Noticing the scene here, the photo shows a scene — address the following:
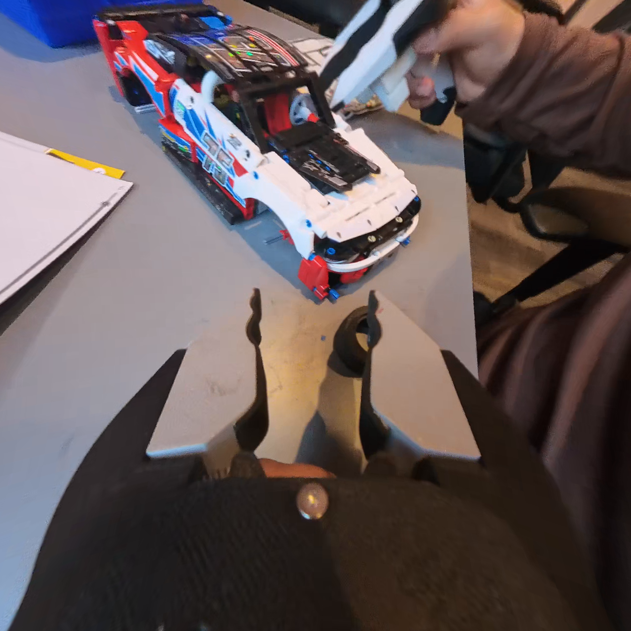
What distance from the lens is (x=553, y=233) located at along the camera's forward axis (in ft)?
0.924

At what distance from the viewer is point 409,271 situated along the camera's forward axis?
0.231m

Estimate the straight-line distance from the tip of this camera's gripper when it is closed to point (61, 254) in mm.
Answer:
161

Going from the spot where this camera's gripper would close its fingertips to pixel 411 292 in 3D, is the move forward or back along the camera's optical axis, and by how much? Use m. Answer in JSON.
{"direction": "forward", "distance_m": 0.069}

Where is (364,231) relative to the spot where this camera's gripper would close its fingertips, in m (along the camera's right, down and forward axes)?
(0.033, -0.040, 0.022)

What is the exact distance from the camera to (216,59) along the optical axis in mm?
172

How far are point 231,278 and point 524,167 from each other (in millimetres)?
1452

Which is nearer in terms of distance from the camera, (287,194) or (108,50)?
(287,194)

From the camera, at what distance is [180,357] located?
87 millimetres

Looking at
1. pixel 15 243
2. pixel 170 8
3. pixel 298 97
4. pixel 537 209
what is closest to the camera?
pixel 15 243

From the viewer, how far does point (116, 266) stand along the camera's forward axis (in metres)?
0.171

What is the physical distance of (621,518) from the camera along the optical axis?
0.136 metres

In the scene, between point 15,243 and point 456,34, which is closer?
point 15,243

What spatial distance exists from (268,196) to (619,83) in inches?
13.61

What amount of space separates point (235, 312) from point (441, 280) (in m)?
0.194

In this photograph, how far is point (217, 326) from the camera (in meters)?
0.102

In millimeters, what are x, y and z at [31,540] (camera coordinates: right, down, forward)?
(-119, 95, 111)

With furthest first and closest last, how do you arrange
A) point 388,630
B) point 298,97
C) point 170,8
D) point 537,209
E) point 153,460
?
point 537,209, point 170,8, point 298,97, point 153,460, point 388,630

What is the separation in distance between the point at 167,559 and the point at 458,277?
0.867ft

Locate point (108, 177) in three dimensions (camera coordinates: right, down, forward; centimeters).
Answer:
(-15.5, -10.3, 19.8)

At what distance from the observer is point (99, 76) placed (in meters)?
0.244

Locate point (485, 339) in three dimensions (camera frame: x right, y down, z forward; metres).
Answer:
(0.167, 0.023, 0.259)

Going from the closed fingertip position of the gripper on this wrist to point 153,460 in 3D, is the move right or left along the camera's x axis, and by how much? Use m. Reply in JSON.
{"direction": "left", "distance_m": 0.037}

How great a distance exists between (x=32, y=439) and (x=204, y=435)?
12.6 centimetres

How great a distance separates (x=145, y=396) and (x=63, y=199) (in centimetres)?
19.1

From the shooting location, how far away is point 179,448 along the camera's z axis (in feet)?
0.204
